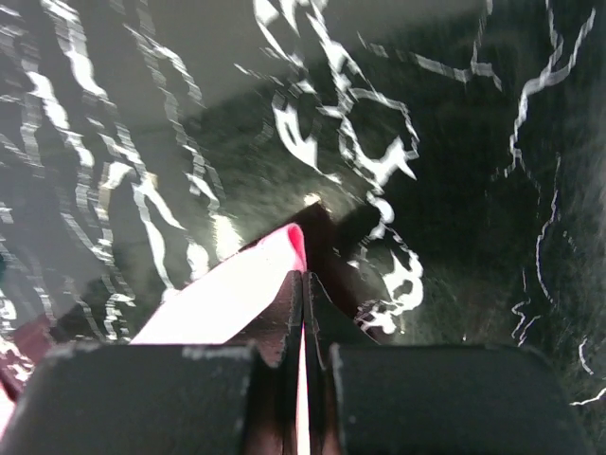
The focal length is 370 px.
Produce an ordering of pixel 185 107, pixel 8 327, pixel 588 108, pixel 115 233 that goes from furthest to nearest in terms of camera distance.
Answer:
pixel 8 327, pixel 115 233, pixel 185 107, pixel 588 108

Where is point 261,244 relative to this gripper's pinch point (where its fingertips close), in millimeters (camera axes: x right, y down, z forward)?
(-19, -13, 26)

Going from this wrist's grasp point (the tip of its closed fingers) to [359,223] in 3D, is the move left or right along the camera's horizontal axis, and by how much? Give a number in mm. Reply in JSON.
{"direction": "right", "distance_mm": 23}

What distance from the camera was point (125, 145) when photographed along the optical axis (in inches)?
7.32

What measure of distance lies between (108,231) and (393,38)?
18.3 cm

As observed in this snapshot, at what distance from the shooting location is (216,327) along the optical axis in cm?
20.2

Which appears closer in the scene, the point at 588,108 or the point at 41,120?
the point at 588,108

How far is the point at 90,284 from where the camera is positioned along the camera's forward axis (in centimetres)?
24.2

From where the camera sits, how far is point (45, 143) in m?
0.21

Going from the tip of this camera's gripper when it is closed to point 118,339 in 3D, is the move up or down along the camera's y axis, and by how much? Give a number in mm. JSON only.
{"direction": "down", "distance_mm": 55}

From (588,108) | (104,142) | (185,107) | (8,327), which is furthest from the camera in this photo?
(8,327)

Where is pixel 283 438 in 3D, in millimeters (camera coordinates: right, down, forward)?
(-4, 37, 65)

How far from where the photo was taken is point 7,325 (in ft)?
1.01

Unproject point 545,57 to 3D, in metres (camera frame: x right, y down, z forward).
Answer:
(0.072, -0.052, 0.110)

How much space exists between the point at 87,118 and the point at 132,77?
40 millimetres

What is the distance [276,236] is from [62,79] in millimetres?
136

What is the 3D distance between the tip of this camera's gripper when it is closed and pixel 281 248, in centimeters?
2.4

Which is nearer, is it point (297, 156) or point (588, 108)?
point (588, 108)

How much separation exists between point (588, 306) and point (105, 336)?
0.28 m

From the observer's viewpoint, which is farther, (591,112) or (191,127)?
(191,127)

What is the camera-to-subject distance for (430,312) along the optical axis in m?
0.16

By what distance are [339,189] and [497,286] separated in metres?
0.07

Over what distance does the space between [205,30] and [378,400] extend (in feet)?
0.52

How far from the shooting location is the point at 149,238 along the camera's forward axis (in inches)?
8.03

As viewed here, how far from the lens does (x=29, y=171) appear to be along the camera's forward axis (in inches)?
8.76

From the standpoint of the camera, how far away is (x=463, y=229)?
13.8cm

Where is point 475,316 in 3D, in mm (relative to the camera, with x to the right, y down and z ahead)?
(68, 34, 149)
